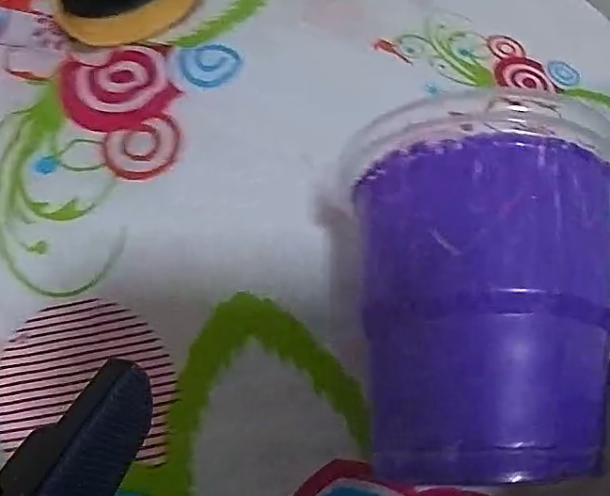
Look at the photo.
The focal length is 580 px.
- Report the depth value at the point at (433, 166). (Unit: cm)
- 12.2cm
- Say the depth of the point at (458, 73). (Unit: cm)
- 22.3cm
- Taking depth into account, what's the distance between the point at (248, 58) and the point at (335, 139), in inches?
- 2.2in
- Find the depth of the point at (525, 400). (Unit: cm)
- 10.8cm
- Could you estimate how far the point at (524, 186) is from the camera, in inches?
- 4.5in
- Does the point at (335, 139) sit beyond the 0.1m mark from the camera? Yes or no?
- yes
